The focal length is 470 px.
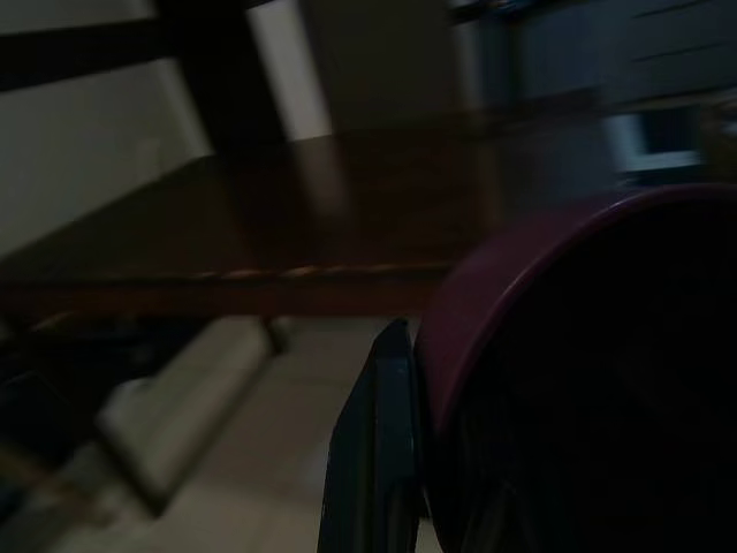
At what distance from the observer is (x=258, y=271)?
48.8cm

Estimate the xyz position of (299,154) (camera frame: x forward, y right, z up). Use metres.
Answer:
(0.898, -0.129, 0.227)

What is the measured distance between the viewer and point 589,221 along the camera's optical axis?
6.6 cm

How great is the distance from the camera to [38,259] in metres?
0.82

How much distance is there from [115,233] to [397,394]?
0.88 metres

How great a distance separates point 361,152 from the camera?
0.81 metres

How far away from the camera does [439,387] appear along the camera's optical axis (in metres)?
0.07

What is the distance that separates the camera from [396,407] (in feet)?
0.22

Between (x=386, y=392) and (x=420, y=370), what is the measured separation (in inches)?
0.44

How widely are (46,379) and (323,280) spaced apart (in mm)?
717

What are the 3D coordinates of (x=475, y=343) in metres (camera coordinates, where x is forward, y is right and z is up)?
(0.067, 0.015, -0.010)

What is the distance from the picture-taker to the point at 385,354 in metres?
0.08

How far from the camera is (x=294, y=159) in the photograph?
0.88m

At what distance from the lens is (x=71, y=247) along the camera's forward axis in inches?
32.45

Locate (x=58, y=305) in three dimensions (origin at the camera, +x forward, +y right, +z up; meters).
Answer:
(0.779, -0.515, -0.054)
